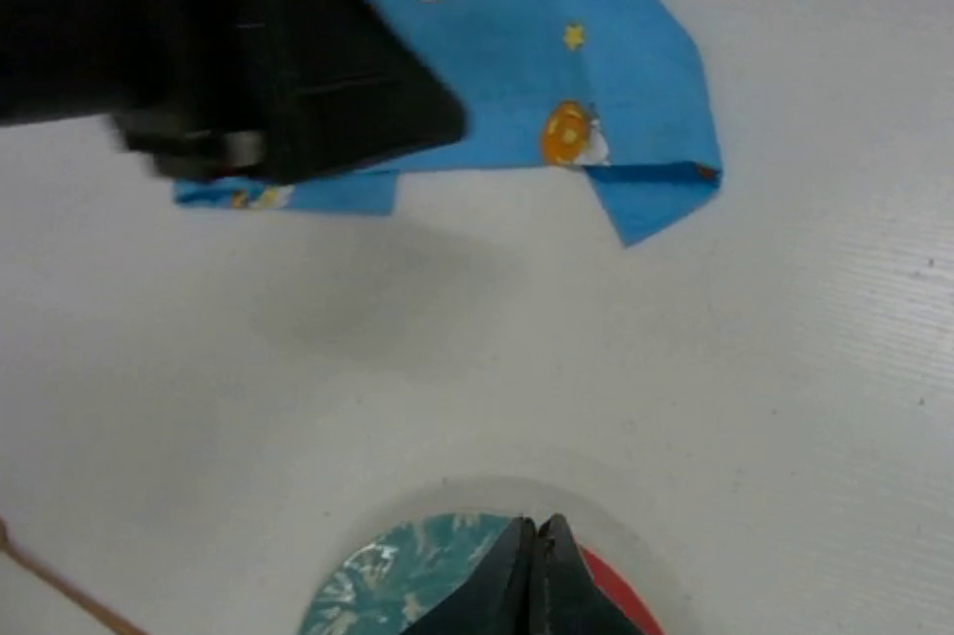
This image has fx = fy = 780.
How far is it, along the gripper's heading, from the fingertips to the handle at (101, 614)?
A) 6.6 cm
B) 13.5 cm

B) 13.5 cm

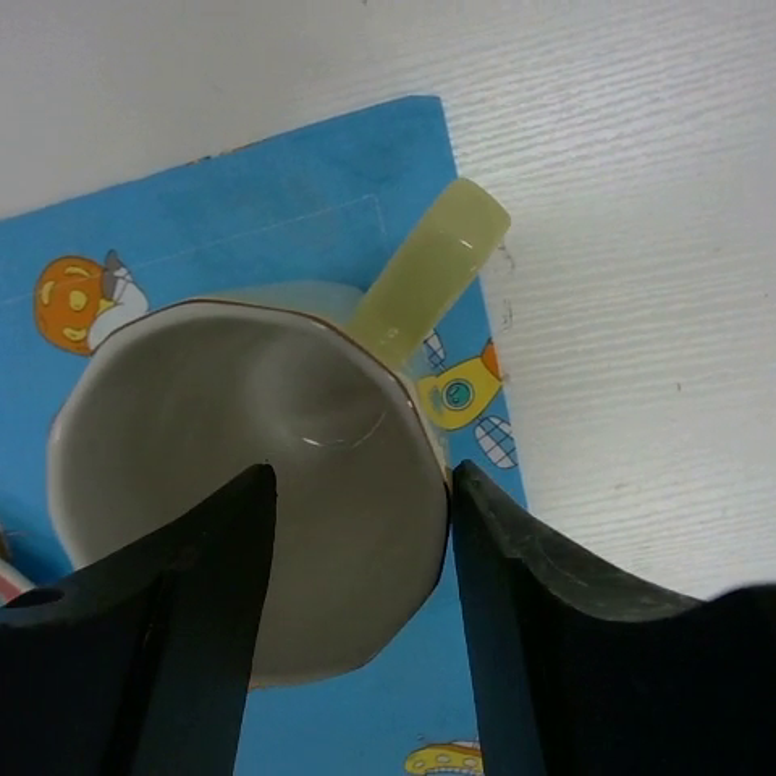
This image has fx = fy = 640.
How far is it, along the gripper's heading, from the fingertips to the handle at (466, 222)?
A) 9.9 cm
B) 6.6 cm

A) 9.9 cm

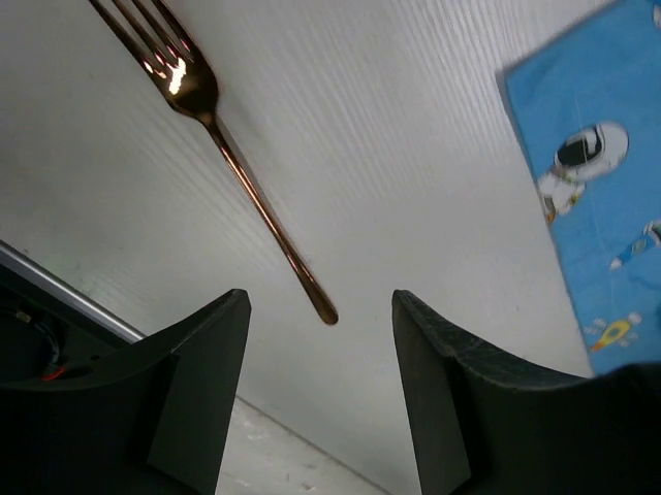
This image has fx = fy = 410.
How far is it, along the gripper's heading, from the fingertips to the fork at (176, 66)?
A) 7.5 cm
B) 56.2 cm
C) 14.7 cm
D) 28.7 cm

A) 7.5 cm

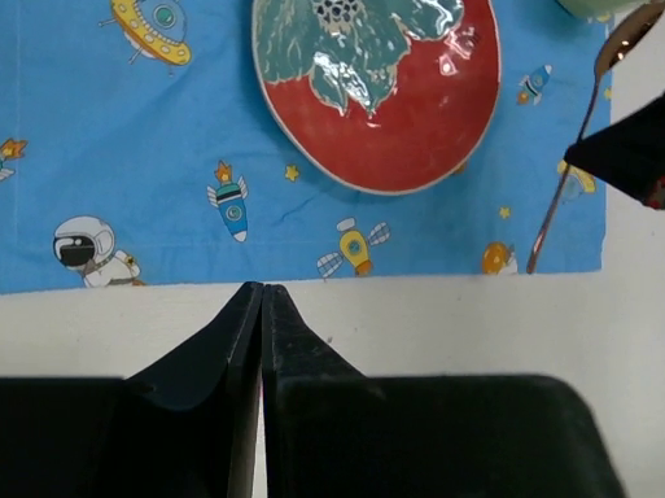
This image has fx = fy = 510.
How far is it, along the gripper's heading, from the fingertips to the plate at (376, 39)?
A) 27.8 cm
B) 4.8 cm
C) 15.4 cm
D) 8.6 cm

A) 27.8 cm

